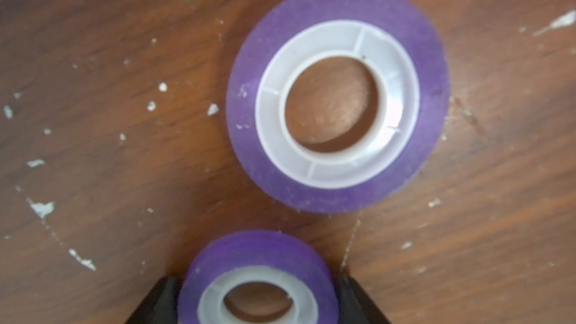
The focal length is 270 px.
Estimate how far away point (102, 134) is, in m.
0.076
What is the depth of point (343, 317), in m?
0.081
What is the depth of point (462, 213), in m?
0.084
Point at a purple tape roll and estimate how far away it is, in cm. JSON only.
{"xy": [257, 255], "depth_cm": 7.8}
